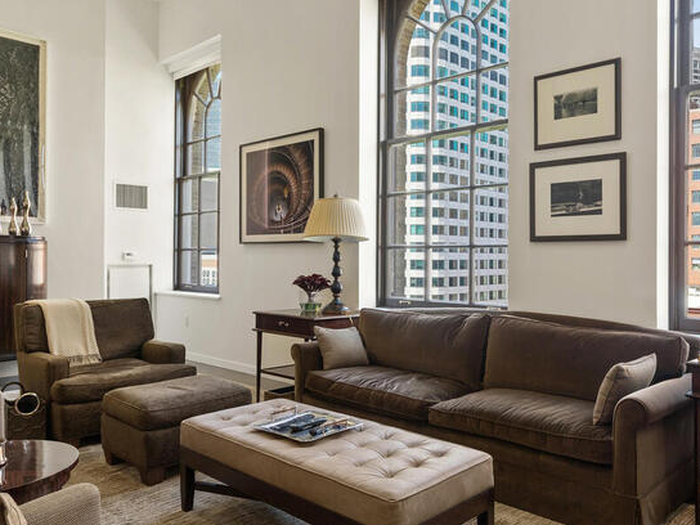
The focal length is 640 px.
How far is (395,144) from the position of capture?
469 centimetres

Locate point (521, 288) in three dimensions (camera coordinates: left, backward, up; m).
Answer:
(-1.01, -3.73, -0.15)

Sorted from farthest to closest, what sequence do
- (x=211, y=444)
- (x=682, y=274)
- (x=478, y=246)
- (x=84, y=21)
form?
(x=84, y=21)
(x=478, y=246)
(x=682, y=274)
(x=211, y=444)

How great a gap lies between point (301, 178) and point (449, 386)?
239 cm

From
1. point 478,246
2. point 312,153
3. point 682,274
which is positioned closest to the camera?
point 682,274

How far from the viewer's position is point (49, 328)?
399cm

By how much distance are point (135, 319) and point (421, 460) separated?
9.24ft

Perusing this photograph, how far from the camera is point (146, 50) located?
22.3 ft

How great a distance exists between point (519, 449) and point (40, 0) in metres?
5.57

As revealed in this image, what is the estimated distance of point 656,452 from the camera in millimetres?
2487

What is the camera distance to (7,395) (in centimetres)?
263

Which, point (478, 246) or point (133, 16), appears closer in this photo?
point (478, 246)

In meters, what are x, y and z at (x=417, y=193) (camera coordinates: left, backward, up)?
(-0.49, -4.54, 0.50)

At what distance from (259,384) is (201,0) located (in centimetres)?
388

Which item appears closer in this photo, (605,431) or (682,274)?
(605,431)

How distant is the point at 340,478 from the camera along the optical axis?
205 cm

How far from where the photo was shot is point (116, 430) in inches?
129

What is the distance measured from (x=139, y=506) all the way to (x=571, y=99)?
2.96 metres

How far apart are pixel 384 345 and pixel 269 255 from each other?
1886mm

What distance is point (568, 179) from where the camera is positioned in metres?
3.50

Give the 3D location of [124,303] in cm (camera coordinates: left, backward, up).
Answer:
(155, -446, -27)

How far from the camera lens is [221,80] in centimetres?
596
